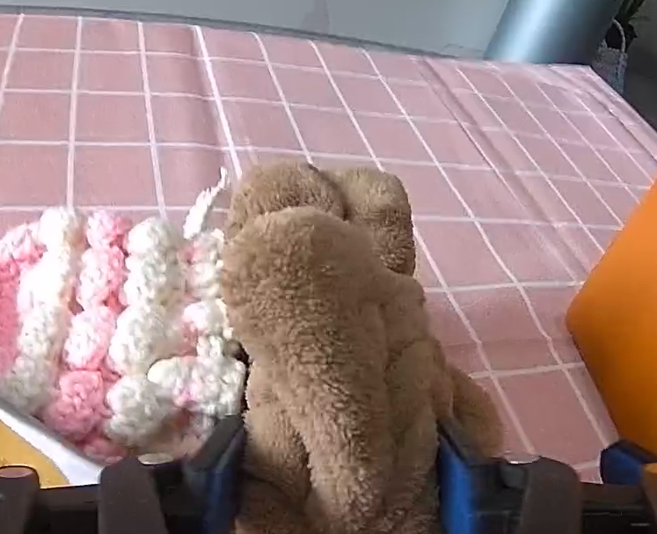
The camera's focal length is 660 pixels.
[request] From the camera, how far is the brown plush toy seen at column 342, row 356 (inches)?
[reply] 4.4 in
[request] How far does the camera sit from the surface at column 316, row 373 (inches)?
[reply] 4.4 in
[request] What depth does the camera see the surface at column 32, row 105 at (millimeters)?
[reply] 290 mm
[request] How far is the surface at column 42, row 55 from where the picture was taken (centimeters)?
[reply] 32.5 cm
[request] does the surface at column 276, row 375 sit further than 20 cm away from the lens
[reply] no
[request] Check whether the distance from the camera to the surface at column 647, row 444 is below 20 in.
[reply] yes
